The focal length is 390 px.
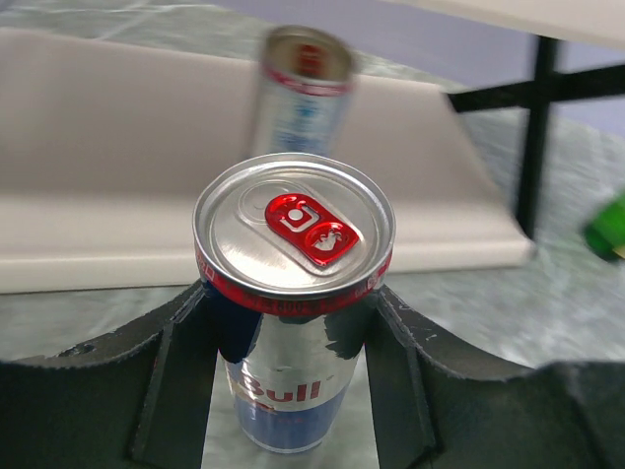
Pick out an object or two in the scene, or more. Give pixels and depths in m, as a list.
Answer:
- blue-silver can (291, 294): 0.083 m

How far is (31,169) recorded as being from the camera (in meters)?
0.270

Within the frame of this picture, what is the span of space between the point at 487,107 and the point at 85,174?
0.408m

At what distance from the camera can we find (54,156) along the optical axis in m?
0.281

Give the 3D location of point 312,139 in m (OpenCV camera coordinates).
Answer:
(0.000, -0.052, 0.211)

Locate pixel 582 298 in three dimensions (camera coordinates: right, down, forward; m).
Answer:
(0.266, 0.063, 0.377)

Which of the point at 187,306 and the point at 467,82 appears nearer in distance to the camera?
the point at 187,306

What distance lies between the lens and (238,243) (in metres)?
0.092

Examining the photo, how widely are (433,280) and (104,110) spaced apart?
31.5 cm

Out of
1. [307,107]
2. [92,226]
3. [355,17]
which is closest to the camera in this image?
[307,107]

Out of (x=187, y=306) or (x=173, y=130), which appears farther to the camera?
(x=173, y=130)

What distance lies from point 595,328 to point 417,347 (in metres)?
0.375

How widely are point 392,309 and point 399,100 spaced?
39.0 cm

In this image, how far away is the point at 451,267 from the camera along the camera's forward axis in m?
0.344

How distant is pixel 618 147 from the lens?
0.589m

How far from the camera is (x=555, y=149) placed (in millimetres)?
532

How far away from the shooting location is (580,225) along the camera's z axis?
0.445m

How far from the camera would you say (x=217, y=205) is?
3.92 inches
